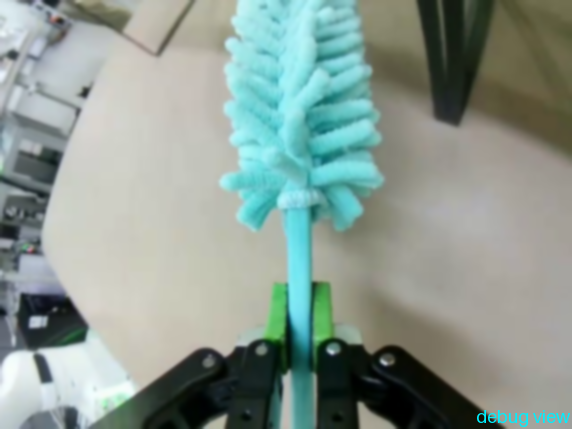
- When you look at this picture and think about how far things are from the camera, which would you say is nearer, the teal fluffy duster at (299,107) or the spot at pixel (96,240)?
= teal fluffy duster at (299,107)
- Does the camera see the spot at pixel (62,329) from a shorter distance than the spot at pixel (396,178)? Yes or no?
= No.
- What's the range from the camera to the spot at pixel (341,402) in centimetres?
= 8
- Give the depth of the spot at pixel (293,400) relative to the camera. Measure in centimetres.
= 12
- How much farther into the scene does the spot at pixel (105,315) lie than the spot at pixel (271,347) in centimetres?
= 28
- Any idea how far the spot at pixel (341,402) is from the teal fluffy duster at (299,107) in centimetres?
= 10
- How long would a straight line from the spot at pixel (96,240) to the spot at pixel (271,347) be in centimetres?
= 41
